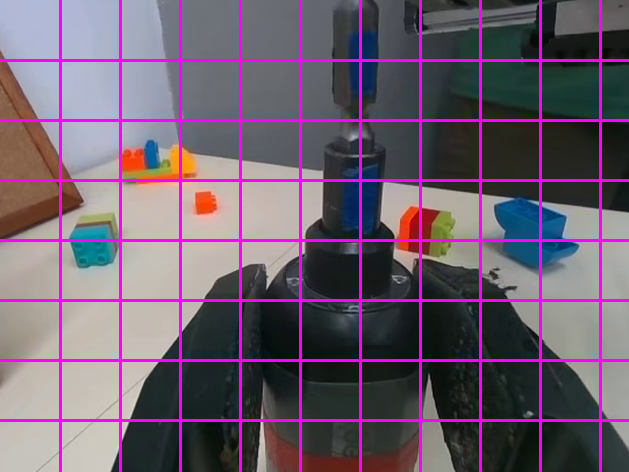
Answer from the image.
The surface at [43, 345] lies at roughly 308 mm from the camera.
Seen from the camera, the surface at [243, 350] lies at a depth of 69 mm.
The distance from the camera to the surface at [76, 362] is 292 mm.
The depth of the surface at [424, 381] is 87 mm.
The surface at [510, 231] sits 380 mm from the camera.
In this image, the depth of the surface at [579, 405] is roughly 63 mm.
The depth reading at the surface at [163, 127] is 820 mm.
